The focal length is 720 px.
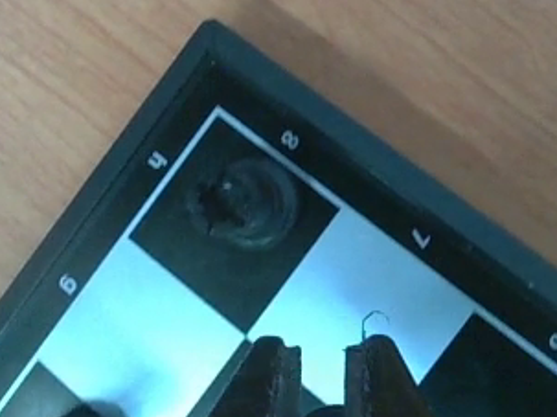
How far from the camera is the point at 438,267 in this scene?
137mm

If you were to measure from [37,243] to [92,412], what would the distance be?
0.143ft

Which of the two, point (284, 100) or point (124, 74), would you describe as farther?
point (124, 74)

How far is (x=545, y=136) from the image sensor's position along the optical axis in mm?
148

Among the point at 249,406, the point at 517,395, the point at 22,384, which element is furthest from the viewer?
the point at 22,384

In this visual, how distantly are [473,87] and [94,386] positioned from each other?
0.329 feet

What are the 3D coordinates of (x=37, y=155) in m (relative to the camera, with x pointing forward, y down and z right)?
(0.174, -0.013, -0.057)

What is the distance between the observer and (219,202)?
119 millimetres

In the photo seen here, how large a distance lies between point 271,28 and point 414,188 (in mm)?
51

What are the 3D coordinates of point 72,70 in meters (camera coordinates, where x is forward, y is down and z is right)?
(0.172, -0.033, -0.049)

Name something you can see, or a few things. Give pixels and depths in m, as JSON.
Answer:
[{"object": "black rook", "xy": [243, 204], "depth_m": 0.119}]

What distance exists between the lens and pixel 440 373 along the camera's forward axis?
0.452 ft

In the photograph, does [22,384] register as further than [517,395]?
Yes

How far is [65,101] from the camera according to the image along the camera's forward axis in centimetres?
17.2

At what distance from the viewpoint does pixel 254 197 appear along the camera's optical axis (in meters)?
0.129

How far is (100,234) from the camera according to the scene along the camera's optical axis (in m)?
0.152

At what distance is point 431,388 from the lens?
5.45 inches
